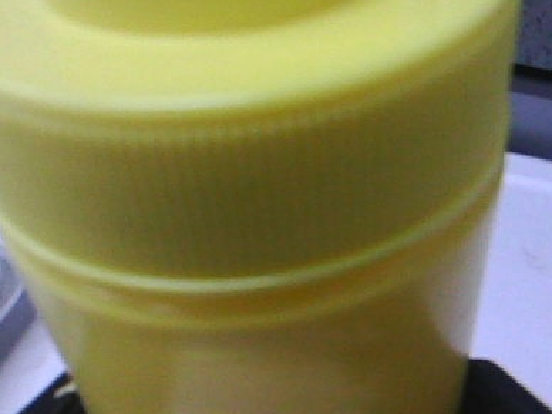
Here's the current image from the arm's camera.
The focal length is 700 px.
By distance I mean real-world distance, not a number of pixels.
Give an estimate of the distance between the point at (224, 295) and the point at (359, 380).
Answer: 2.3 centimetres
Can you tell how far the point at (359, 380) is from the camera?
A. 2.4 centimetres
B. 5.4 centimetres
C. 3.6 centimetres
D. 8.1 centimetres
Answer: D.
Depth to the point at (224, 295), please.
A. 6.8 centimetres
B. 22.2 centimetres
C. 12.3 centimetres
D. 40.2 centimetres
Answer: A.
Please tell me the depth of the point at (7, 43) as seen from the camera.
A. 0.6 centimetres
B. 1.4 centimetres
C. 6.7 centimetres
D. 3.1 centimetres
Answer: C.
